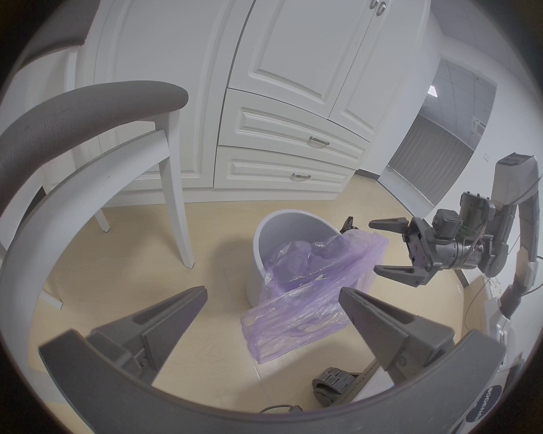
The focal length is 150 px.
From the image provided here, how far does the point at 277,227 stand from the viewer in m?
0.334

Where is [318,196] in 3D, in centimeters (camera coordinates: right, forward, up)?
(29.8, 88.0, 13.0)

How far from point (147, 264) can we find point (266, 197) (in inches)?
22.50

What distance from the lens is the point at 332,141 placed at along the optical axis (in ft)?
1.905

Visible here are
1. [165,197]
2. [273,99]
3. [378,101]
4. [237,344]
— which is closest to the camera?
[165,197]

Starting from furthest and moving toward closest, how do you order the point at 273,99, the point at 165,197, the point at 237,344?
the point at 273,99, the point at 237,344, the point at 165,197

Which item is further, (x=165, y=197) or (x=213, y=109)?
(x=213, y=109)

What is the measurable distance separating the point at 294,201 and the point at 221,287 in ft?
1.917

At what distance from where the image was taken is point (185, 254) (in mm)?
345

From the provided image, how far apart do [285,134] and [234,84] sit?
24.8 centimetres

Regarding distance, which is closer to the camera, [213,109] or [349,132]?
[213,109]

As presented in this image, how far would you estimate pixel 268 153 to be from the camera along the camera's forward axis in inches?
21.11

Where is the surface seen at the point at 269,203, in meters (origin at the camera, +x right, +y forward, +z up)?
(-0.006, 0.735, 0.070)

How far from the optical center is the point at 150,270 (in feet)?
1.140

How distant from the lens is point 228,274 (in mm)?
427

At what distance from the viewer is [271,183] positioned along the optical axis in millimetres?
657

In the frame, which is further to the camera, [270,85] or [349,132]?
[349,132]

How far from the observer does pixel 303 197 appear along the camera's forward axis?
2.737ft

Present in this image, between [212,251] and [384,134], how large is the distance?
218.4cm

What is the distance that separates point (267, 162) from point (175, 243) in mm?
457

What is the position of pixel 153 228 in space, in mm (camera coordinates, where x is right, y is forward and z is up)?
(-425, 442, -38)

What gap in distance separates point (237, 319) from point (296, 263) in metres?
0.271

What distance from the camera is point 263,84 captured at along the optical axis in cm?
34.3
